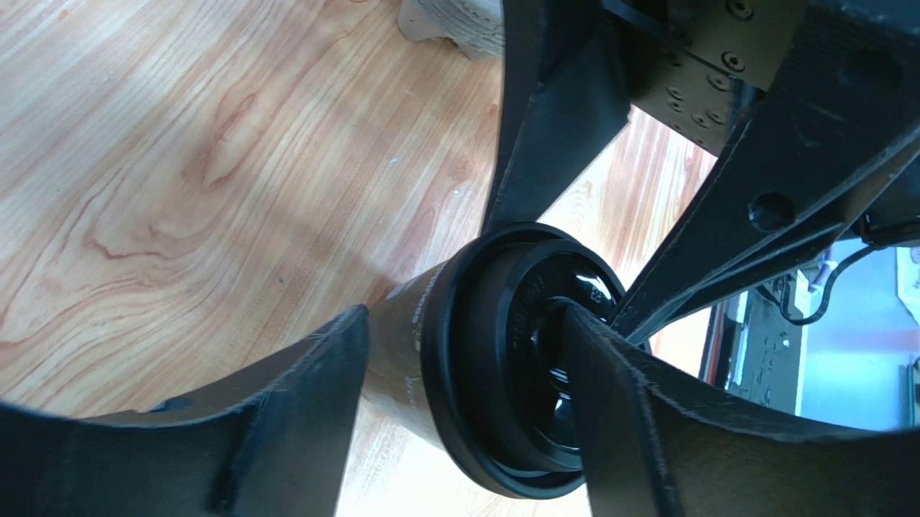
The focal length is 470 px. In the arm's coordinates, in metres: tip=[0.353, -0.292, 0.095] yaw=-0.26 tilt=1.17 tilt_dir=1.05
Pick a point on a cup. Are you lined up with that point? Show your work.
Cup: at (432, 345)
Where the gripper would land if lowered vertically: (464, 322)
Gap right in the image ≈ -0.016 m
Gap up in the image ≈ -0.008 m
Image right, in the arm's axes = (cos(yaw), sin(yaw)) = (cos(-0.26), sin(-0.26)) = (0.966, -0.257)
Image up, in the arm's axes = (-sin(yaw), cos(yaw)) = (0.257, 0.966)
Move = gap right × image right + gap up × image up = -0.016 × (0.966, -0.257) + (-0.008) × (0.257, 0.966) = (-0.018, -0.004) m
Target = tip + move = (0.353, -0.292) + (-0.018, -0.004) = (0.335, -0.296) m
Distance to move = √((-0.018)² + (-0.004)²) = 0.018 m
Lined up (within 0.02 m)? 0.018 < 0.02, so yes
